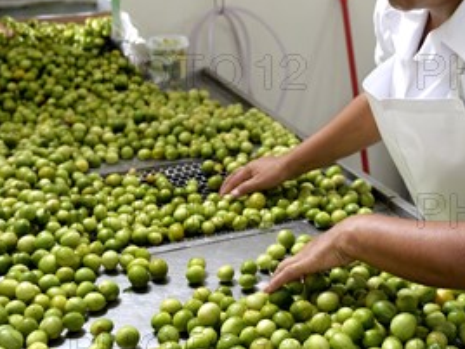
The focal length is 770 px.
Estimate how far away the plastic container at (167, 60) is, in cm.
350.1
